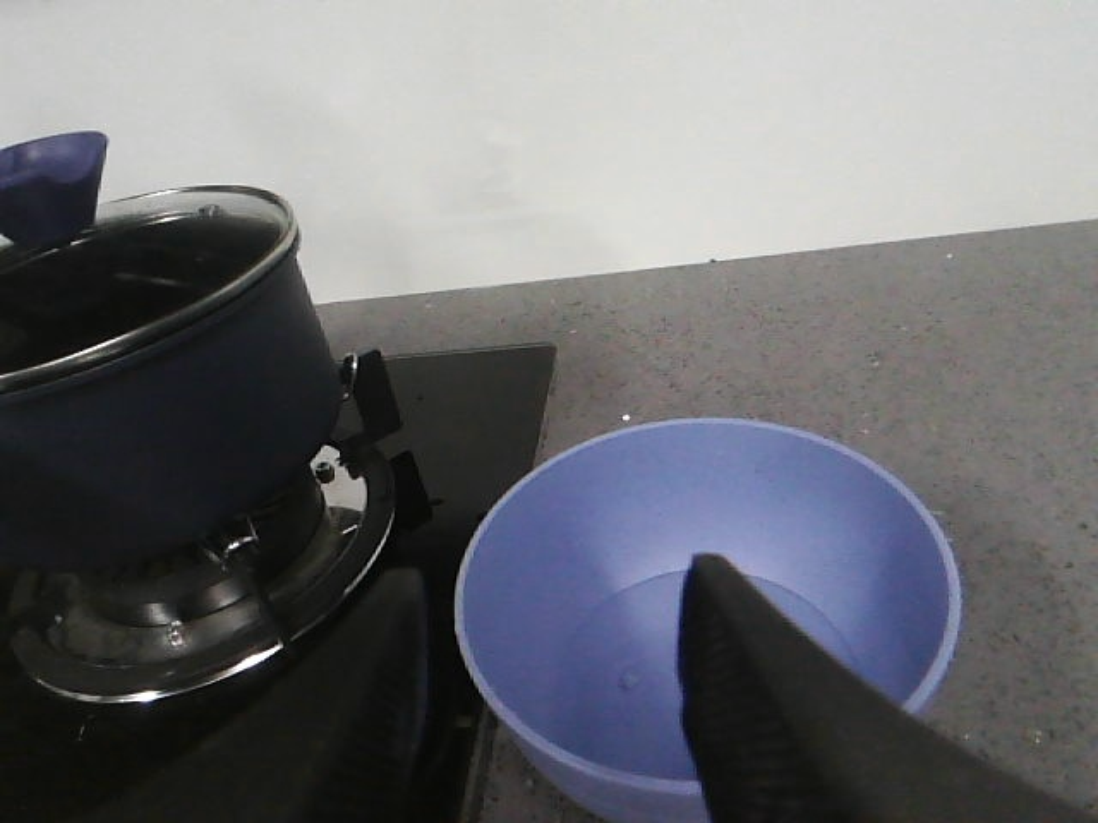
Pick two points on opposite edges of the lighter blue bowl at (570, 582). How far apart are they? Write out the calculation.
Real size ≈ 14.6 cm
Opposite edges: (491, 709), (913, 494)
Size in pixels = √((913 - 491)² + (709 - 494)²) = 474 px
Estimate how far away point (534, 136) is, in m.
0.564
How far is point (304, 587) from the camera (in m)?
0.372
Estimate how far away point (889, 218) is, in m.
0.589
